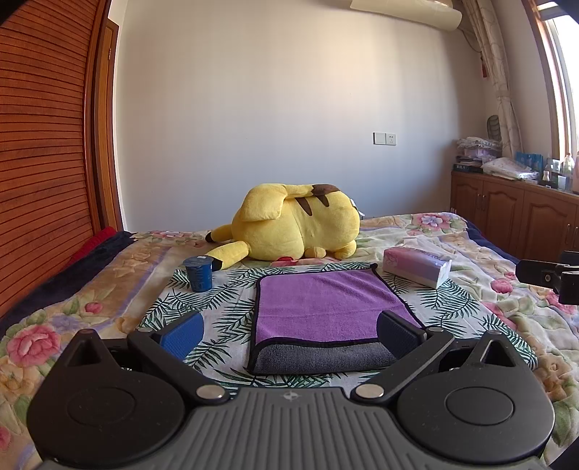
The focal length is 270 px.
distance camera the point at 301,148
(A) 37.7 inches
(B) 22.4 inches
(C) 107.1 inches
(D) 63.6 inches
Answer:
D
I'm wondering how far the point at 73,205 is from the point at 281,287.
(A) 68.2 inches
(B) 108.2 inches
(C) 43.0 inches
(D) 27.1 inches
Answer:
D
Estimate the distance between the camera and the point at 73,205.
(A) 49.1 inches
(B) 12.1 inches
(C) 24.4 inches
(D) 99.0 inches
Answer:
C
